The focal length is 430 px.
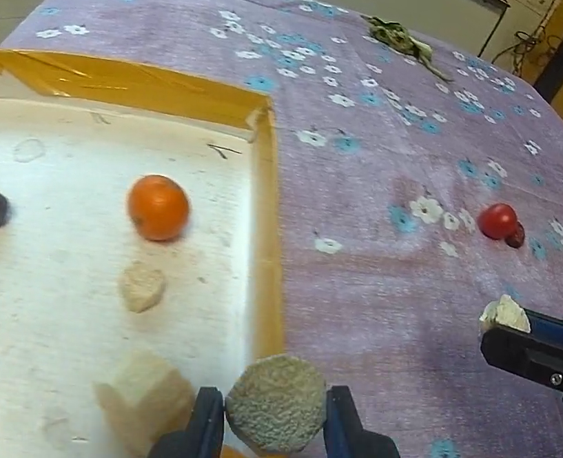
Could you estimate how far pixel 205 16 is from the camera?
452mm

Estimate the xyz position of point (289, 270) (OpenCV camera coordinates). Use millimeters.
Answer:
(5, 24, 244)

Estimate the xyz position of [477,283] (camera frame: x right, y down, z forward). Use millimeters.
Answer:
(145, 36, 287)

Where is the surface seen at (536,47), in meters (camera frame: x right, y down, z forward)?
(0.995, -0.754, 1.346)

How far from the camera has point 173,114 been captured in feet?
0.978

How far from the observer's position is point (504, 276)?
301 millimetres

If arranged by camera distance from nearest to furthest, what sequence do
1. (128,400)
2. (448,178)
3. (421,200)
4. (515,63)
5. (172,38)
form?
(128,400) < (421,200) < (448,178) < (172,38) < (515,63)

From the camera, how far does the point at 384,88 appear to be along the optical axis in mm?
468

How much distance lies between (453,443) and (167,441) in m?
0.176

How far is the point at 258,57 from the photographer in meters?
0.427

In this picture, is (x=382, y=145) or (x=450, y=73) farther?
(x=450, y=73)

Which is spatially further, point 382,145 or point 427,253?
point 382,145

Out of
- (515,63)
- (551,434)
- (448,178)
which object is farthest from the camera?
(515,63)

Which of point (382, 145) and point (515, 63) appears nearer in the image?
point (382, 145)

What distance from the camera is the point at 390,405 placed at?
202mm

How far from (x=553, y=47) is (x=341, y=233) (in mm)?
1622

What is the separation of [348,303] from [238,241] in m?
0.073

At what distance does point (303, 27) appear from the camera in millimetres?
538

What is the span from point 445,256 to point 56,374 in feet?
0.857

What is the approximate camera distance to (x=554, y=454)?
8.09 inches

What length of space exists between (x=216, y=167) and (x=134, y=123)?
72 millimetres

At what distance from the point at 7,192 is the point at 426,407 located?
27.0cm

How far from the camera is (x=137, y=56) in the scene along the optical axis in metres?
0.368
